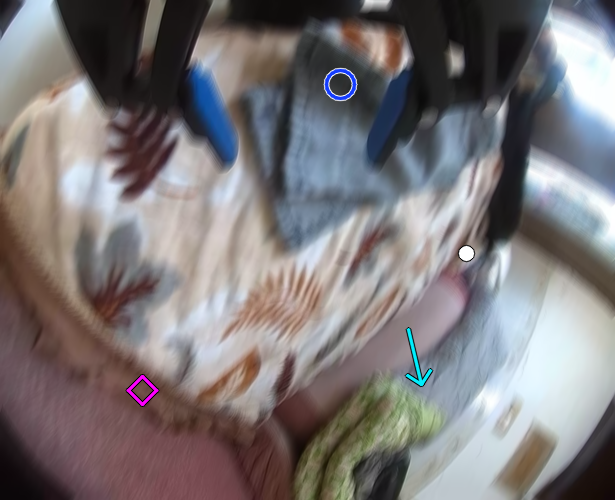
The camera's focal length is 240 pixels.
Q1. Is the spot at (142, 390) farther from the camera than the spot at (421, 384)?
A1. no

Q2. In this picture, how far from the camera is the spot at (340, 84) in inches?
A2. about 7.3 in

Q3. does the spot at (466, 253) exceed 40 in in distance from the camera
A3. no

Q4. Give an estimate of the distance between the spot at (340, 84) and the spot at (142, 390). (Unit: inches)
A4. about 18.2 in

